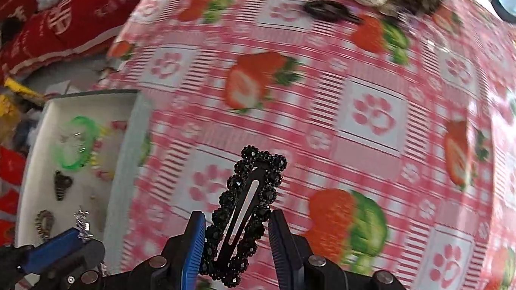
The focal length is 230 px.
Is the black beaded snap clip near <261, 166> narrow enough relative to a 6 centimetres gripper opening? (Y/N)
Y.
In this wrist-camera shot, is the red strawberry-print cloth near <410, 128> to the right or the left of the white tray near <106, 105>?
right
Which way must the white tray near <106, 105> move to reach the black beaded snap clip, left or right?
right
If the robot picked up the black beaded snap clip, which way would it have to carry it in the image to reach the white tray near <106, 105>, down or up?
up
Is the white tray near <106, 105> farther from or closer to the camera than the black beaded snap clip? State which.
farther
